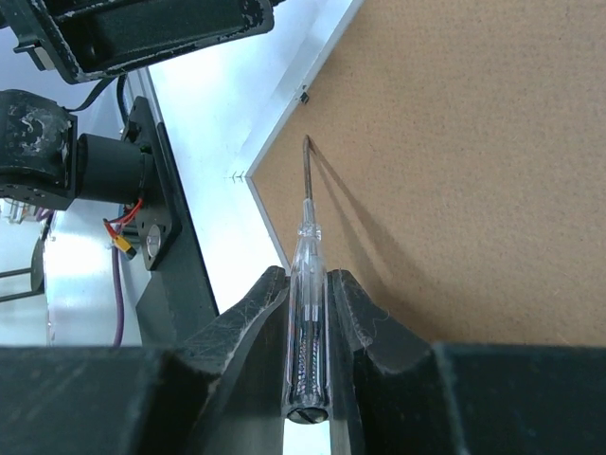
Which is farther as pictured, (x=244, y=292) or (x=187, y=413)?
(x=244, y=292)

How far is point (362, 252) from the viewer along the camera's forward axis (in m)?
0.172

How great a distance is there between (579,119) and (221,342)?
11.3cm

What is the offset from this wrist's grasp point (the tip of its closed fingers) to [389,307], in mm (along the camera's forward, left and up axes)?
(9, -32, -13)

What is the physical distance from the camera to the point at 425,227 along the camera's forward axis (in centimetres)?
14.9

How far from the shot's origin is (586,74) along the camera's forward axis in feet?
0.367

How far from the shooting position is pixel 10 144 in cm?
32.0

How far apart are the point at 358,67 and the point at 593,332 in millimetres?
135

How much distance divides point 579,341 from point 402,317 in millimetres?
59

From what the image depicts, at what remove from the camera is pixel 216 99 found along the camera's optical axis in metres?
0.333

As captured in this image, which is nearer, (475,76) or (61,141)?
(475,76)

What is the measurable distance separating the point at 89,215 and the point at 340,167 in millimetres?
535

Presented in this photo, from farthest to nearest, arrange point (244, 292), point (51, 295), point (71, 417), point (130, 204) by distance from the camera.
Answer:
point (51, 295)
point (130, 204)
point (244, 292)
point (71, 417)

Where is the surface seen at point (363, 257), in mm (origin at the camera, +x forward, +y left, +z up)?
(171, -25, -12)

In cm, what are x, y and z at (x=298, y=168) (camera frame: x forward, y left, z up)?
(20.8, 0.2, 3.0)

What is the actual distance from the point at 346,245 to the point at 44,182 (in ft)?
0.944

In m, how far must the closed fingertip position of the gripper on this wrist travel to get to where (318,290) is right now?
0.018

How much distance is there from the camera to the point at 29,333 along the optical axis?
7.245 feet

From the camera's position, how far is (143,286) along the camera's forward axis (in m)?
0.415

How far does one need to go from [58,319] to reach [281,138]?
0.667 metres

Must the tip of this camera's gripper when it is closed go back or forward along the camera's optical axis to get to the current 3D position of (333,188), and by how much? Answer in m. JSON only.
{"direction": "forward", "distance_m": 0.038}

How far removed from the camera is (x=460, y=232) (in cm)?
13.8

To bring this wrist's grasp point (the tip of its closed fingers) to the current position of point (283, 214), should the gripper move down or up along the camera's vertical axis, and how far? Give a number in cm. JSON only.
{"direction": "up", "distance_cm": 2.5}

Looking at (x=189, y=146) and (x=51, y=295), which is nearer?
(x=189, y=146)

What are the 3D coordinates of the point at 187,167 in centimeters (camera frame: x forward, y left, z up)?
(36.5, 10.2, 5.3)

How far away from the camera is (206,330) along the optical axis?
0.295 ft

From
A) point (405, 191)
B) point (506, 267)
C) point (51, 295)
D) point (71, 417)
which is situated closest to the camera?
point (71, 417)
